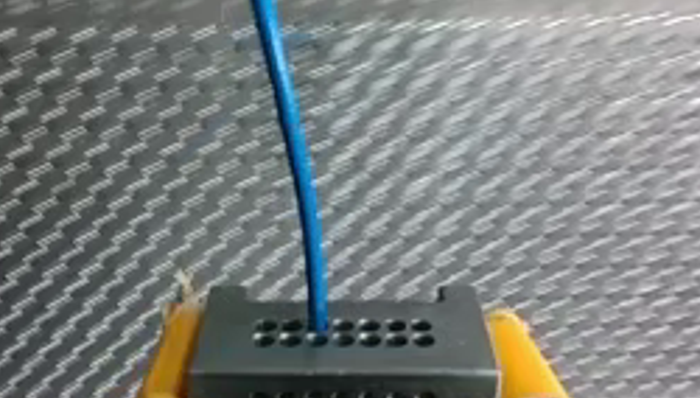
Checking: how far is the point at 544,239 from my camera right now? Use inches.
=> 18.8 inches
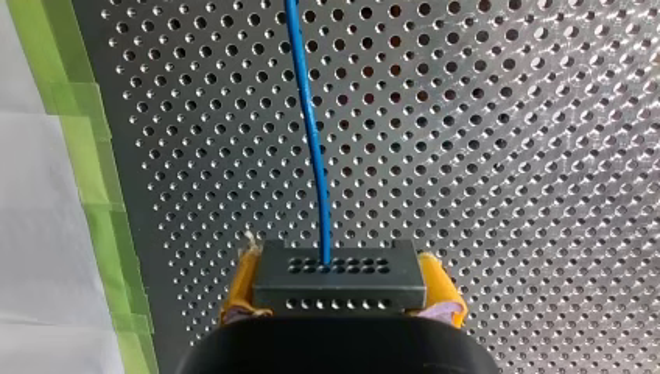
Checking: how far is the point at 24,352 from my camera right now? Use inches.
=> 21.2 inches
